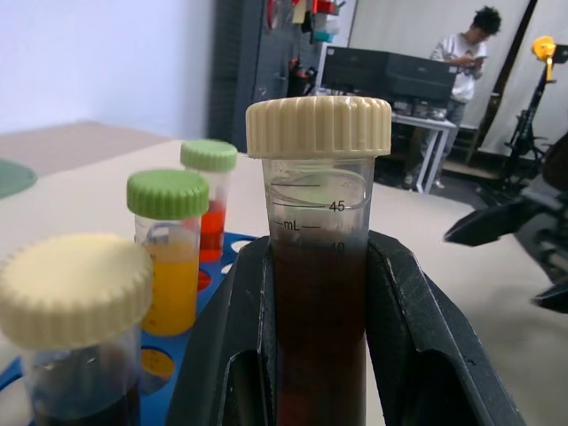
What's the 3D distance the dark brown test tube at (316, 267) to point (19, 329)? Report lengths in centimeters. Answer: 7.1
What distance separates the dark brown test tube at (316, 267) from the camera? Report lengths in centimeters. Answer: 7.8
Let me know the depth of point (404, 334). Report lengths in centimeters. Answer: 6.0
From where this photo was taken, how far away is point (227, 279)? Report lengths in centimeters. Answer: 7.4
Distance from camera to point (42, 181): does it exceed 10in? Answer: Yes
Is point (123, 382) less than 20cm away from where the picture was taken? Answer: Yes
